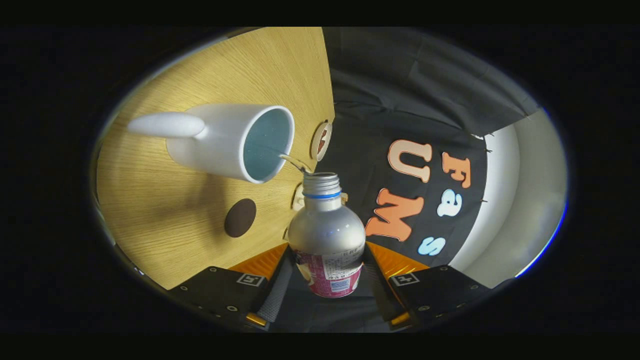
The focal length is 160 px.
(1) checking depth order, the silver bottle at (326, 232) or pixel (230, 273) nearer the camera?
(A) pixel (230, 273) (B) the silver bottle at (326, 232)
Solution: A
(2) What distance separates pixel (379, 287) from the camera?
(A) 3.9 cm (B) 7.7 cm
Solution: B
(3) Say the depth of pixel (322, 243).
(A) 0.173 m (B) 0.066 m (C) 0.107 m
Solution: C
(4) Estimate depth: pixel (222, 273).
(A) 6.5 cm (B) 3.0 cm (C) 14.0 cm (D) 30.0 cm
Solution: A
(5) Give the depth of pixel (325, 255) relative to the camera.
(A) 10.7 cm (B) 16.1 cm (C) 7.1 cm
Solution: A
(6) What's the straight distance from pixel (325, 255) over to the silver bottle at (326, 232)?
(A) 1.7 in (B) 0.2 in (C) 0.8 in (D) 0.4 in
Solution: C
